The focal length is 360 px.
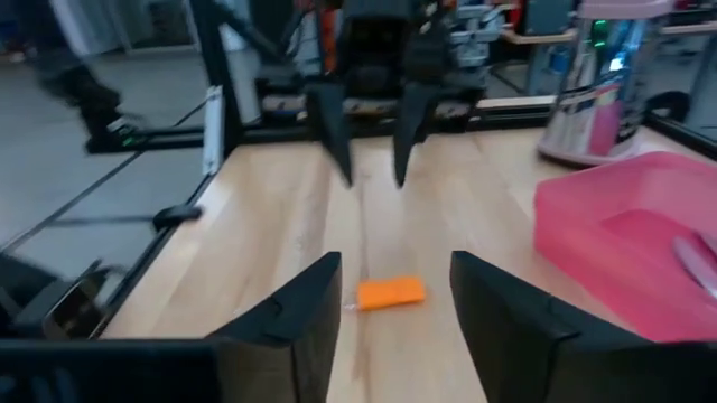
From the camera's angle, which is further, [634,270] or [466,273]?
[634,270]

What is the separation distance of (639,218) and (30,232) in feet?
8.71

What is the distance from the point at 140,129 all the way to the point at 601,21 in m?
0.75

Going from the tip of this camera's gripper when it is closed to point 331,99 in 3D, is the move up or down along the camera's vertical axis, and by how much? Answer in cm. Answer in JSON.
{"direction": "up", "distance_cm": 9.4}

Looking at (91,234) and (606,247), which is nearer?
(606,247)

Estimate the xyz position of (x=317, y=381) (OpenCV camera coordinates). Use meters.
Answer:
(-0.009, 0.037, 0.074)

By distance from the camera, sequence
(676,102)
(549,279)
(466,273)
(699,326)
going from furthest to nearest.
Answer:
(676,102)
(549,279)
(699,326)
(466,273)

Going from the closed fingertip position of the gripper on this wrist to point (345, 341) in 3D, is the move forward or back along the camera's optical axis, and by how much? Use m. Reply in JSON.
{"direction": "forward", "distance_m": 0.177}

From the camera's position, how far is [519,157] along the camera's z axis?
1.793ft

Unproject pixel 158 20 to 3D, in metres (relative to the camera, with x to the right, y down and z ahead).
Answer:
(-2.494, -2.253, 4.415)

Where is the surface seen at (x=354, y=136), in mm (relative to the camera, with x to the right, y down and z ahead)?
(-11, -121, 651)

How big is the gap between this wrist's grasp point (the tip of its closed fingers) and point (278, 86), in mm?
209

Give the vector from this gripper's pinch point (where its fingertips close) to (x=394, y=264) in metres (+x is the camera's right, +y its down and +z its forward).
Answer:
(0.024, 0.043, 0.252)

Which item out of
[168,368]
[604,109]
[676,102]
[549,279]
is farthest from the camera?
[676,102]

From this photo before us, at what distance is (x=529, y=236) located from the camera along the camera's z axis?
15.13 inches

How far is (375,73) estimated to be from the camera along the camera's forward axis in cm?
28.2

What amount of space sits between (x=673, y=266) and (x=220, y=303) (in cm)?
42.0

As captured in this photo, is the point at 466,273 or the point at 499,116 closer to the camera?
the point at 466,273

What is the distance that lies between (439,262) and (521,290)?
28.9 cm

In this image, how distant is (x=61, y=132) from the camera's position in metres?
3.35

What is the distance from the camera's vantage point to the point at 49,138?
325.2cm

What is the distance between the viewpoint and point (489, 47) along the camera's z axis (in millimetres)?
2009

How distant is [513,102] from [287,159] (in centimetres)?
46.7

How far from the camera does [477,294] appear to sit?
0.280ft

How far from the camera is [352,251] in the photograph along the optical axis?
0.38 m

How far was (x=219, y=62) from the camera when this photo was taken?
0.58 meters

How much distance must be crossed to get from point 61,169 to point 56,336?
3151 millimetres
